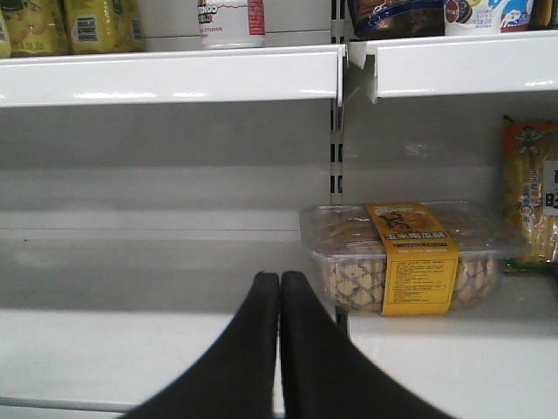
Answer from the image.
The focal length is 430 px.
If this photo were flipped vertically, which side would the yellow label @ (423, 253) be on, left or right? Right.
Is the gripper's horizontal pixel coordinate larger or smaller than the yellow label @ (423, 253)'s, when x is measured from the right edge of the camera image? Larger.
